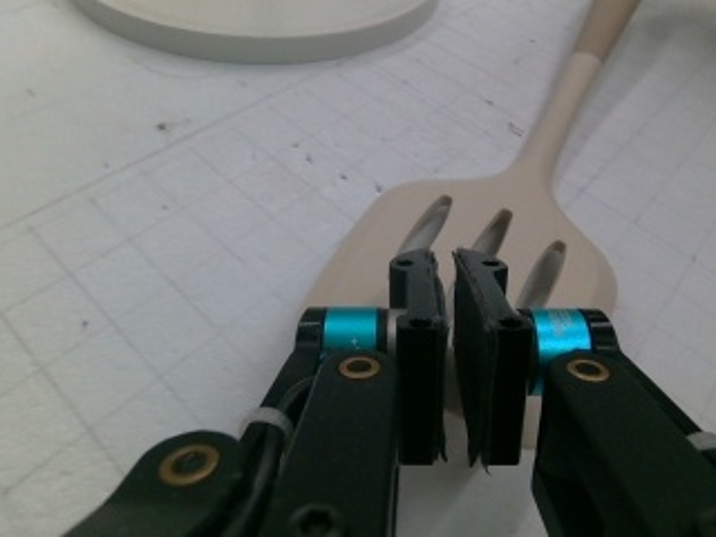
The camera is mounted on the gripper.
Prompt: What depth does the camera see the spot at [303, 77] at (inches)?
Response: 8.8

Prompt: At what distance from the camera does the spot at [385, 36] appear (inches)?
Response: 9.5

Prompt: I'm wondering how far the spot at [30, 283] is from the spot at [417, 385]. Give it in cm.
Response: 13.2

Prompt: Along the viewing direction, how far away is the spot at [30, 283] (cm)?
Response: 15.3

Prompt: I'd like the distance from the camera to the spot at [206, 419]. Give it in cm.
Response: 13.0

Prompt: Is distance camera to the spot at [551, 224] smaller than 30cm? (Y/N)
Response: Y

